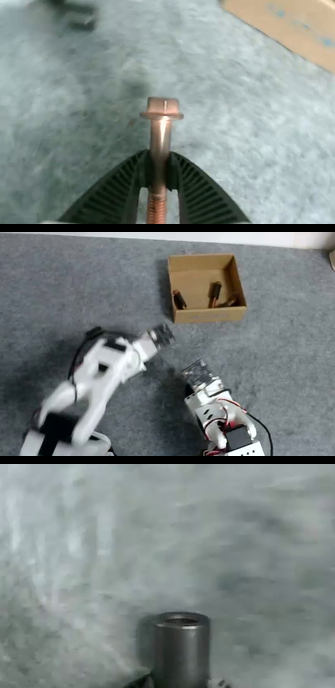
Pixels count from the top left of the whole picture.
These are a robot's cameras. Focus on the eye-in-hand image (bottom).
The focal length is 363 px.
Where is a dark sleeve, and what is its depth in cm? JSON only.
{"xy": [180, 647], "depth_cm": 10.9}
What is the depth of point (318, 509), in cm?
10.2
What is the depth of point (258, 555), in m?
0.109
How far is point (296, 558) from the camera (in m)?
0.107
